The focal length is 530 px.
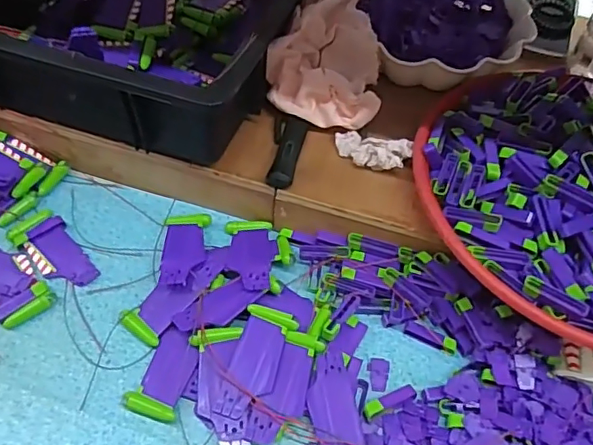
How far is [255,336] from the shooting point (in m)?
0.424

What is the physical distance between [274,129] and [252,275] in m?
0.151

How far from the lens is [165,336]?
0.432 m

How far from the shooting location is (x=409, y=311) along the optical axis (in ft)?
1.486

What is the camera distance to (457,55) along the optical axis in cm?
52.5

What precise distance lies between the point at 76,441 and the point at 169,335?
0.321ft

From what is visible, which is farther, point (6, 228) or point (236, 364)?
point (6, 228)

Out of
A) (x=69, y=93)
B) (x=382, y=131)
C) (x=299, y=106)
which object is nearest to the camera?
(x=69, y=93)

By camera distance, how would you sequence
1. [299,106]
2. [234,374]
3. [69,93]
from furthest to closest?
[299,106] → [69,93] → [234,374]

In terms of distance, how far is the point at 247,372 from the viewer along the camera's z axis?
40.9 cm

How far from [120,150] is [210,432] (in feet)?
0.872

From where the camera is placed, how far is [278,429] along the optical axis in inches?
15.43

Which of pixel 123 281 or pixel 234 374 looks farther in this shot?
pixel 123 281

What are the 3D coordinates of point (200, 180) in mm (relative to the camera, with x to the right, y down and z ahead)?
(-88, -38, 488)

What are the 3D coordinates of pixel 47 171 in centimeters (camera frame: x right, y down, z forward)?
(-24.3, -4.9, 52.0)

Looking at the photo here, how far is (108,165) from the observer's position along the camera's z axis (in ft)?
1.717

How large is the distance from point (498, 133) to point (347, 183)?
144 mm

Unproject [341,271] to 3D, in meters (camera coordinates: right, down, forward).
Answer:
(0.041, 0.044, 0.473)

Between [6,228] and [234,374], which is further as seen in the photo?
[6,228]

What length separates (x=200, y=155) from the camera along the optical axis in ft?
1.523

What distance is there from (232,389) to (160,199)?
0.708ft

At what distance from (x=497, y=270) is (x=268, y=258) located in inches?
7.56

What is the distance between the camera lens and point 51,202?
0.516m
